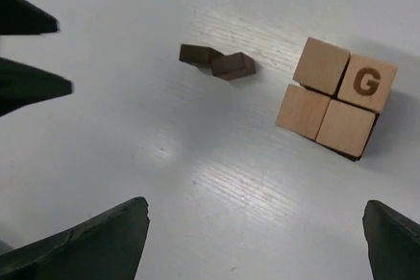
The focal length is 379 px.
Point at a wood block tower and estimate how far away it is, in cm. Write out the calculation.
Pixel: (338, 104)
Endpoints: (317, 142), (353, 55)
Size in pixels = sqrt((353 - 317)^2 + (142 - 55)^2) = 94 px
Physical size: about 6.1 cm
Depth = focal length * physical size / size in pixels = 379 * 6.1 / 94 = 24.6 cm
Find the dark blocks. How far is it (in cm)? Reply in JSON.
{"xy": [218, 62], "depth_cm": 31.5}
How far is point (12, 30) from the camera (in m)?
0.23
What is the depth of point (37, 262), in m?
0.08
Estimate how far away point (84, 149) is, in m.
0.39
